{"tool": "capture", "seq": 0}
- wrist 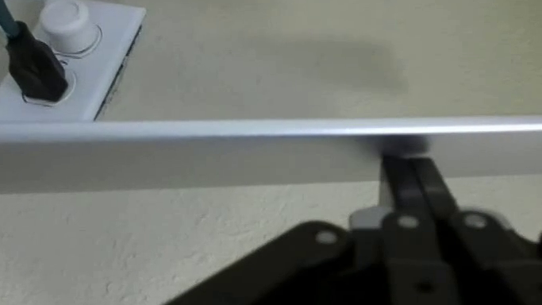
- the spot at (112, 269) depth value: 31.4 centimetres
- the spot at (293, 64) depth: 36.6 centimetres
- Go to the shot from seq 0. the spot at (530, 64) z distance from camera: 34.6 centimetres
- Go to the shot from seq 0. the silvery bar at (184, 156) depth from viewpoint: 16.8 centimetres
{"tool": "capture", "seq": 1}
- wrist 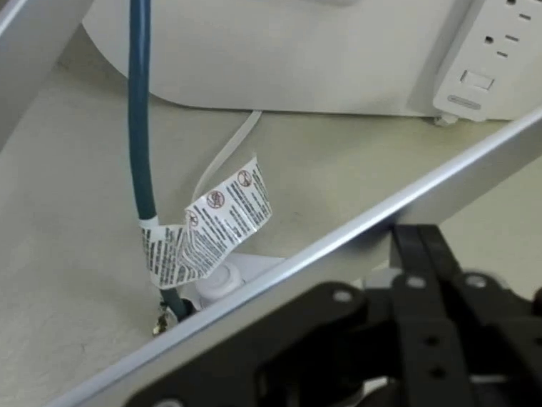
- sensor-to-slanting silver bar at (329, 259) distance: 16.1 centimetres
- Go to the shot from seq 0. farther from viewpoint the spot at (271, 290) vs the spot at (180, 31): The spot at (180, 31)
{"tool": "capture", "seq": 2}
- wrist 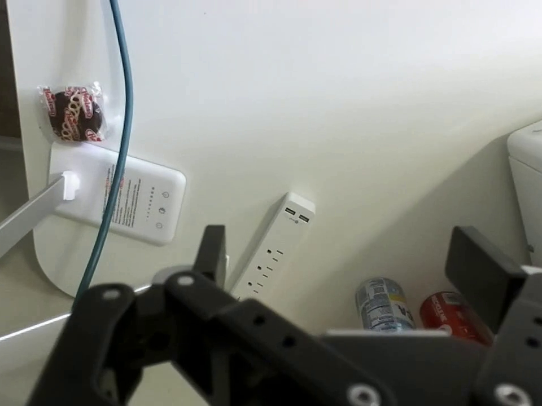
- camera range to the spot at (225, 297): 11.0 centimetres
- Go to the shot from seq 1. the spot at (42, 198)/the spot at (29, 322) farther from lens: The spot at (42, 198)
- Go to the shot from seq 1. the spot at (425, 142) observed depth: 41.7 centimetres
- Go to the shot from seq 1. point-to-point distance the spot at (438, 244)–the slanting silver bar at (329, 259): 3.4 centimetres
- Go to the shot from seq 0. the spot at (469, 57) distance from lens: 35.3 centimetres
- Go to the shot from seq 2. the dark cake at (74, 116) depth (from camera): 49.6 centimetres
